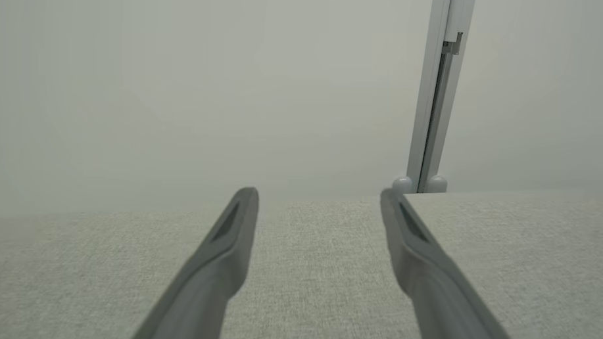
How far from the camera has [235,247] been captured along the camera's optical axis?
0.265 ft

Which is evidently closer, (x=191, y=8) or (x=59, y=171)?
(x=191, y=8)

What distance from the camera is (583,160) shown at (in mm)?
607

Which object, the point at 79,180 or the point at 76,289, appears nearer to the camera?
the point at 76,289

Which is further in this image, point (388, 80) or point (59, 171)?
point (59, 171)

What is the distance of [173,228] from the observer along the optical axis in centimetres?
27.0

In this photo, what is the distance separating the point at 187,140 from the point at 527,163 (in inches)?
25.71

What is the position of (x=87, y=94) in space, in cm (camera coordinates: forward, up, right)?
(53.1, 11.9, -34.0)

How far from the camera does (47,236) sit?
0.263m

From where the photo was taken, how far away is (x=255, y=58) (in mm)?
513

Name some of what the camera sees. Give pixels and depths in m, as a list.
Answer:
- wall post [435,80]: 0.539 m

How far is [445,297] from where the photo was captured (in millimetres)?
64

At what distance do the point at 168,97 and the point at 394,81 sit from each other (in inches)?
14.65

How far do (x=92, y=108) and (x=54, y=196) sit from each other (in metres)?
0.197

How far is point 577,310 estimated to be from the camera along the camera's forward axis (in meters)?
0.167

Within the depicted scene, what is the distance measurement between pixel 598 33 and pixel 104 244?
0.766 meters

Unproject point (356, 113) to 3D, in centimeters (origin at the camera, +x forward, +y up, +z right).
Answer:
(55.4, 9.7, 9.6)

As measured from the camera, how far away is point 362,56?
515 millimetres
